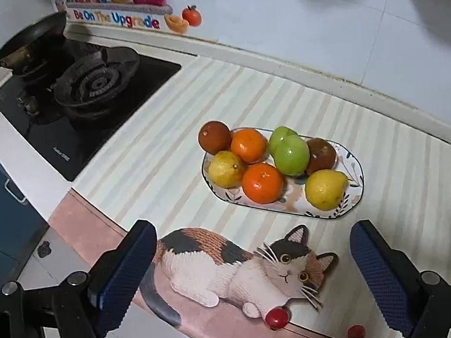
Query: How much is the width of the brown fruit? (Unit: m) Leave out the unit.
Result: 0.05
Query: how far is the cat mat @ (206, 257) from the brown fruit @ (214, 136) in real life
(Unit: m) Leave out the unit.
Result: 0.19
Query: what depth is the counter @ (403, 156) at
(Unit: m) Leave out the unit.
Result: 0.49
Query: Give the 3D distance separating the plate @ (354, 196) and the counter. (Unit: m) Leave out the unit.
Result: 0.17
